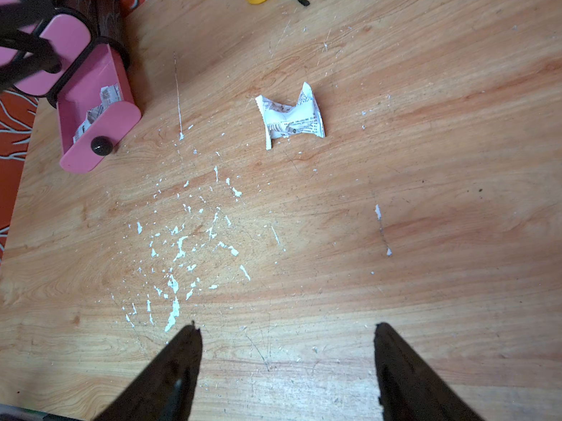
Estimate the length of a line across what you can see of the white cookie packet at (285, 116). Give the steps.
Physical size ≈ 5.8 cm
Opposite edges: (264, 121), (318, 109)
Size in the image = sqrt((318 - 264)^2 + (121 - 109)^2) = 55 px
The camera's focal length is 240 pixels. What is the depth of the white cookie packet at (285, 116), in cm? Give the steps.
Depth = focal length * physical size / size in the image = 240 * 5.8 / 55 = 25.3 cm
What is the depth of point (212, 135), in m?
0.328
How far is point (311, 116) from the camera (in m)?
0.244
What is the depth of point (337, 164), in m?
0.244
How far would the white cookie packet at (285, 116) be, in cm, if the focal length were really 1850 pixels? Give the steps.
Depth = focal length * physical size / size in the image = 1850 * 5.8 / 55 = 195.1 cm
